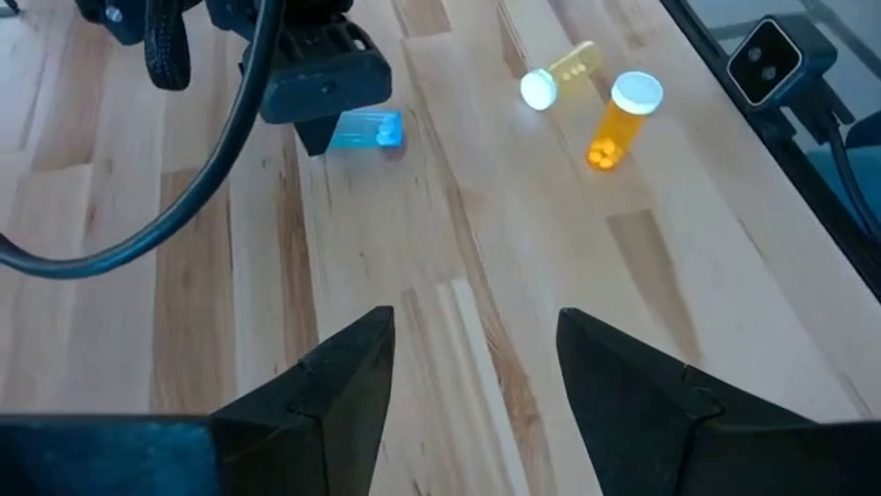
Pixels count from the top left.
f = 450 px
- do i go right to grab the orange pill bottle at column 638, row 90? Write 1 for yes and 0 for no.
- 1
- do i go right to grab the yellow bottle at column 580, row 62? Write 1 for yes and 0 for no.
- 1
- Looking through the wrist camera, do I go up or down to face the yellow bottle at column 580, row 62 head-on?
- up
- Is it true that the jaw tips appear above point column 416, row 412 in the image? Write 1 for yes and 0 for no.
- 1
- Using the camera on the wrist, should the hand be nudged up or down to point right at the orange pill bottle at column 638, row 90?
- up
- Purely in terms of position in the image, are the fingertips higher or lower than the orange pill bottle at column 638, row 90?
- lower
